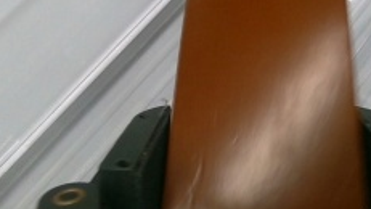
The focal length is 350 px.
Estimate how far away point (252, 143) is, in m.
0.081
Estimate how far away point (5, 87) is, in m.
0.169
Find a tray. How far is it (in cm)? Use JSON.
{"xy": [42, 71], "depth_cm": 17.1}
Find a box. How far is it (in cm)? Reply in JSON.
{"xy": [267, 81], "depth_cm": 8.7}
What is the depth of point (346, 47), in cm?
9.0
